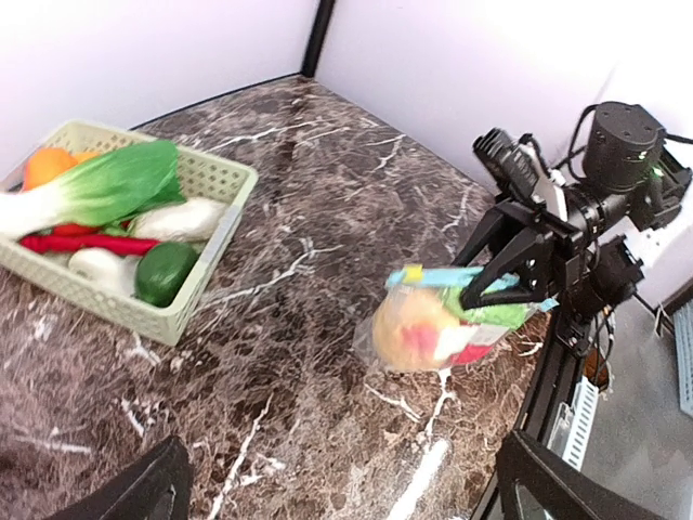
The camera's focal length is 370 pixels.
(1) how far in front of the tool tip is the white radish at (179, 217), along the approach
A rough figure will do.
Solution: 30 centimeters.
(2) How far is the fingertip position from the red chilli at (87, 244)? A rough figure will do.
Solution: 37 centimeters.
(3) Work out how far left or right the white radish at (179, 217) is from the claw. A rough figure will do.
Solution: 18 centimeters to the left.
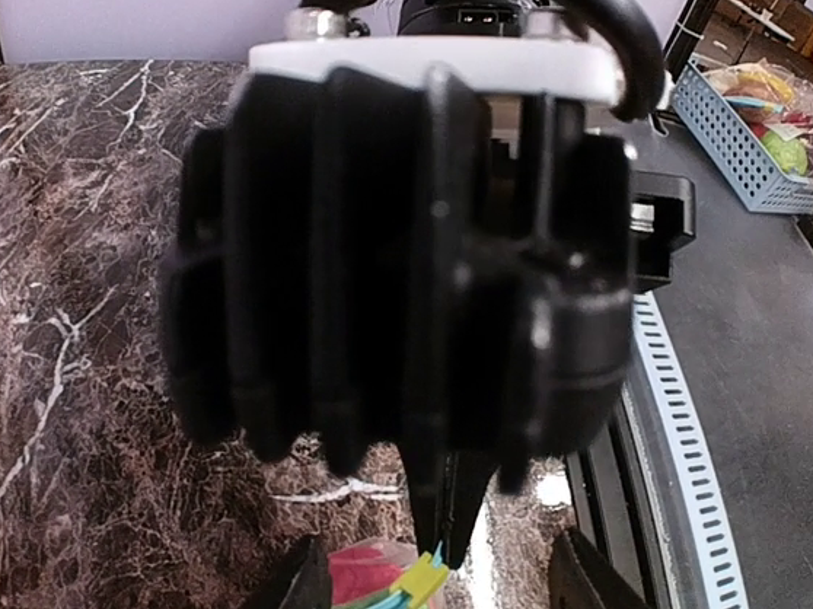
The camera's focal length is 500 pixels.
(4) how far in front of the tool tip is the slider at (424, 580), along the approach
A rough figure will do.
Solution: 1 centimeter.
